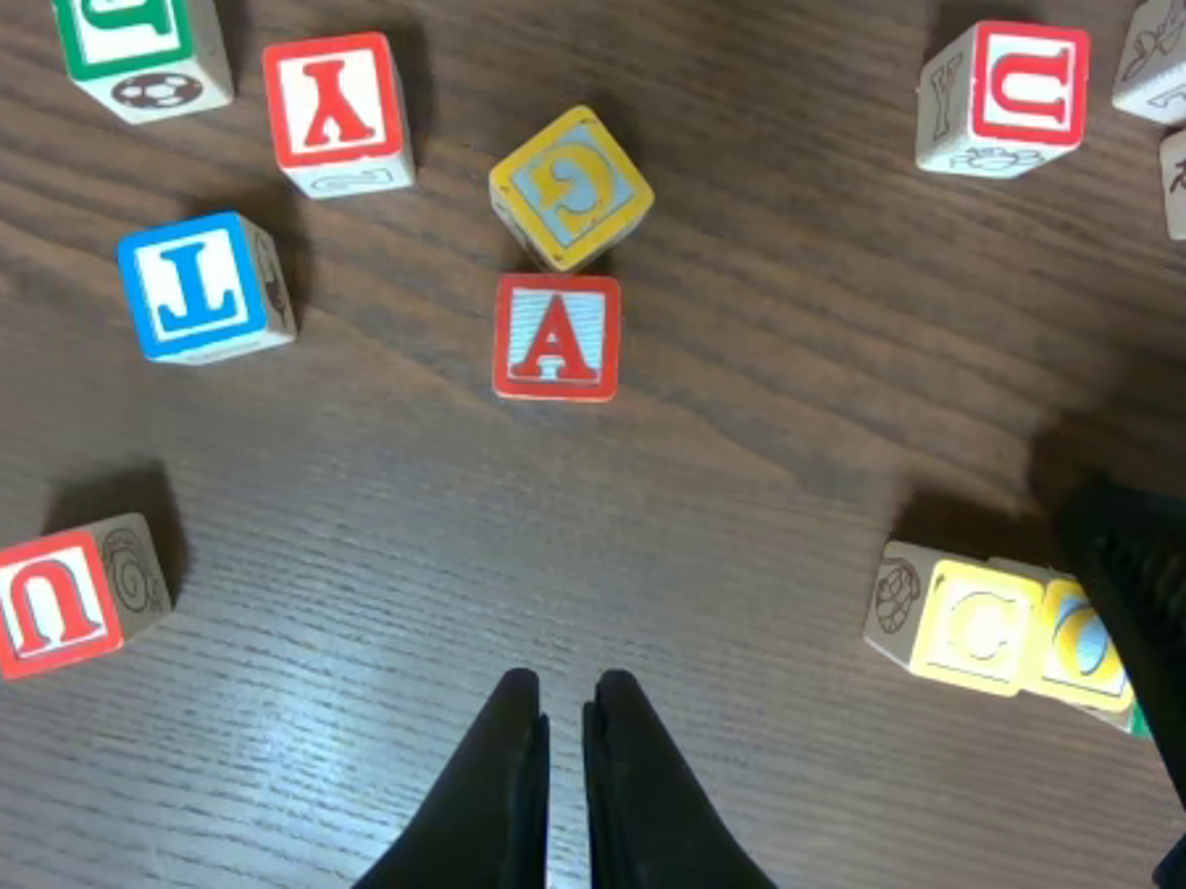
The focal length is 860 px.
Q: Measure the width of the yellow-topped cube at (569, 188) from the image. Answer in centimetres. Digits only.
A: 3.3
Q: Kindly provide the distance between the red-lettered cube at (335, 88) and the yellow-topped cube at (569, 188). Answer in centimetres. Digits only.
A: 6.0
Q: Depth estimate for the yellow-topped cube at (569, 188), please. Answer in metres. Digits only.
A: 0.207
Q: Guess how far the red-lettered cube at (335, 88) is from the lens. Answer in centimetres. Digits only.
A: 20.3
